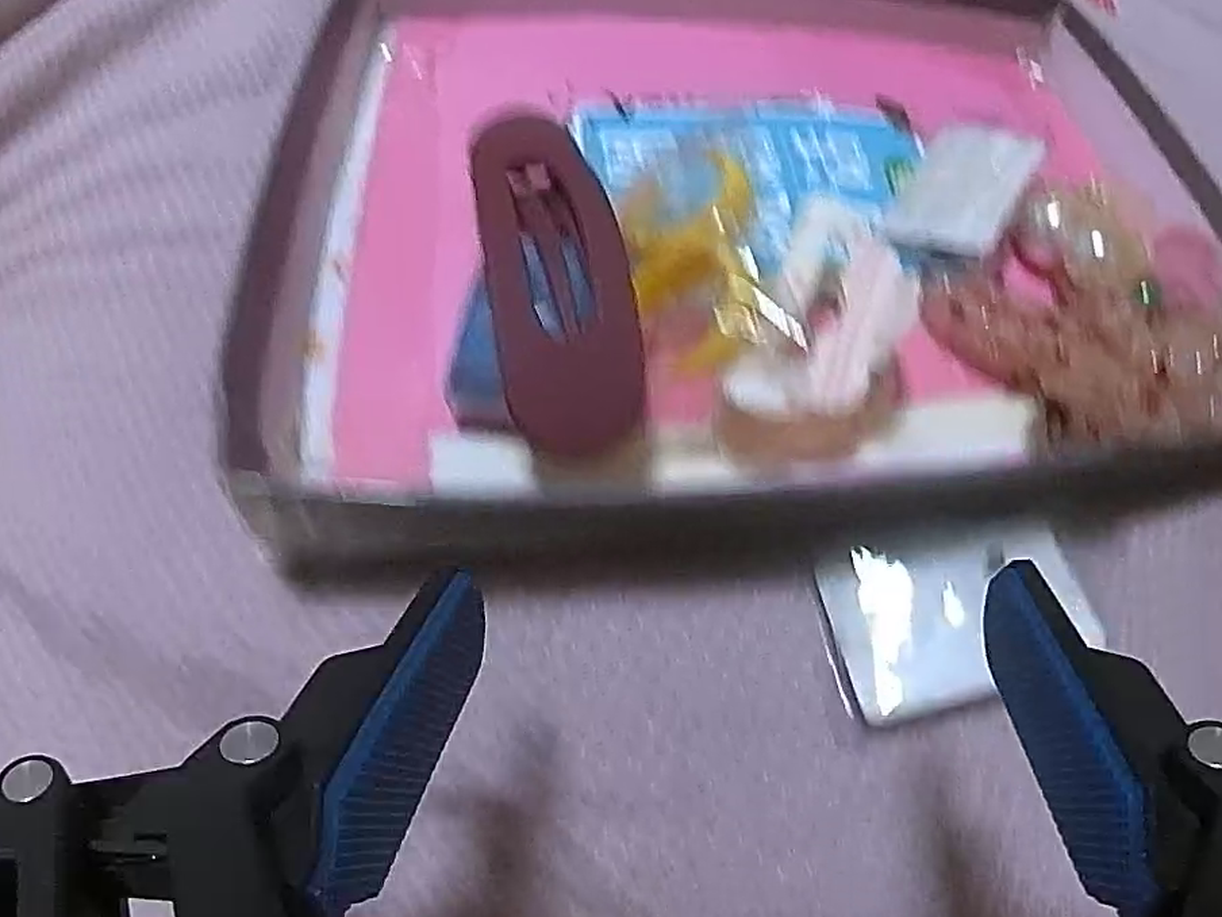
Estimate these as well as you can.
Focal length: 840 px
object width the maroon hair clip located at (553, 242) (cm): 3.3
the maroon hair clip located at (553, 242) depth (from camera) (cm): 18.8
